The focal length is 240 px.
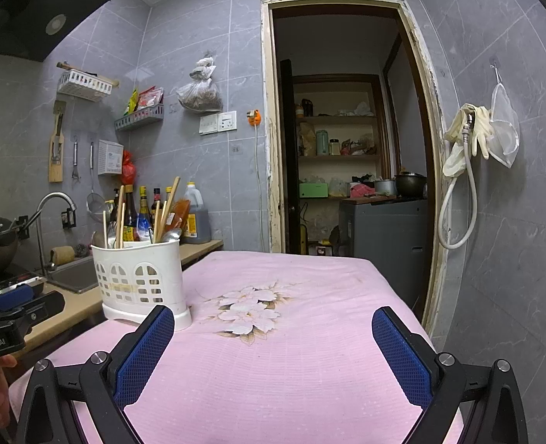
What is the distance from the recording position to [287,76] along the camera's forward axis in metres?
1.654

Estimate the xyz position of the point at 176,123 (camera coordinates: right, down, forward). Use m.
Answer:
(-0.450, -0.468, 0.987)

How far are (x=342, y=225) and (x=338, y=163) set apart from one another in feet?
2.703

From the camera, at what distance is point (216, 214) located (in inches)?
39.16

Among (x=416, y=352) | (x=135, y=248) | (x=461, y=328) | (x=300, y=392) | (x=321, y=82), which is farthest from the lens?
(x=321, y=82)

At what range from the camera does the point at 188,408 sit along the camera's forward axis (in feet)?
0.505

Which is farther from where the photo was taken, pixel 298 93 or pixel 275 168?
pixel 298 93

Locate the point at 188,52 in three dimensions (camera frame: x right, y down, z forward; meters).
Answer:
(-0.422, -0.872, 0.936)

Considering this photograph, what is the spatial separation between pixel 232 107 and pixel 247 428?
103.8 centimetres

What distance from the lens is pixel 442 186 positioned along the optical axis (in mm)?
791

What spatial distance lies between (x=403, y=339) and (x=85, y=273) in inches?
38.36

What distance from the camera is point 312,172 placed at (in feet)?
7.222

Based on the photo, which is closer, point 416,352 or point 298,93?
point 416,352

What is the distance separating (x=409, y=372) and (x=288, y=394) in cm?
16.4

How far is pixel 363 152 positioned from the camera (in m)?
2.038

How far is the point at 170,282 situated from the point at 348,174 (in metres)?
2.076

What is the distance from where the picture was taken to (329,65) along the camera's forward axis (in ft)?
6.246

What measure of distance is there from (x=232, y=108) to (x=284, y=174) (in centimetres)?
36.7

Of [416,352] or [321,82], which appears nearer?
[416,352]

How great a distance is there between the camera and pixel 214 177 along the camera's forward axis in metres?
0.977

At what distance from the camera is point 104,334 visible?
0.260 meters

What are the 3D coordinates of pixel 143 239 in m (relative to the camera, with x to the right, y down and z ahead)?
(-0.517, 0.061, 0.850)

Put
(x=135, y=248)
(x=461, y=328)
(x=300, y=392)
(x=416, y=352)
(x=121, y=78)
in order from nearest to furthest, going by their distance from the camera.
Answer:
(x=416, y=352) < (x=300, y=392) < (x=135, y=248) < (x=461, y=328) < (x=121, y=78)
